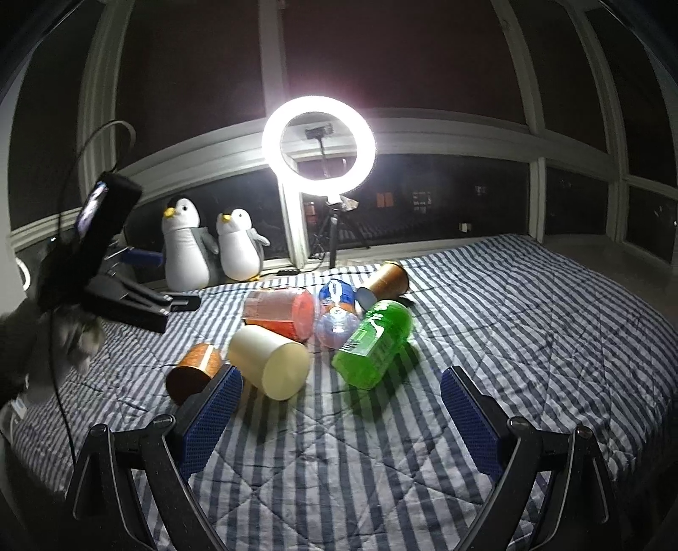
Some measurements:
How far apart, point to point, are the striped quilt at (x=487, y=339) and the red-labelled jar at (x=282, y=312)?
approx 31.1 cm

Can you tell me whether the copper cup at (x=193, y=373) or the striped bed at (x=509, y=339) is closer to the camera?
The copper cup sits closer.

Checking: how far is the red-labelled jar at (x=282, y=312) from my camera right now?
The camera is 37.4 cm from the red-labelled jar at (x=282, y=312).

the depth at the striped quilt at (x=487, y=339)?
The depth is 34.5 cm.

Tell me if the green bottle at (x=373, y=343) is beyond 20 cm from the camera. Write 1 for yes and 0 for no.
1

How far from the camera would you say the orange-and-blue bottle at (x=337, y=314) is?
Depth: 36.4 cm.

